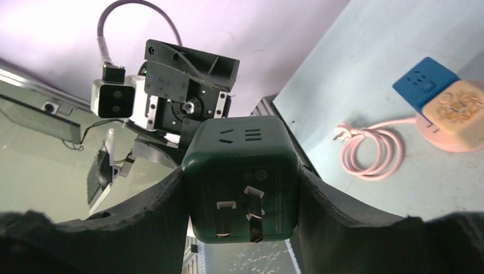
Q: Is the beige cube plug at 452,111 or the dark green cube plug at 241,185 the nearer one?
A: the dark green cube plug
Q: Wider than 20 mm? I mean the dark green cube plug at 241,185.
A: yes
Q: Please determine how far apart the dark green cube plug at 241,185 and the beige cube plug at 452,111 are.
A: 30.9 cm
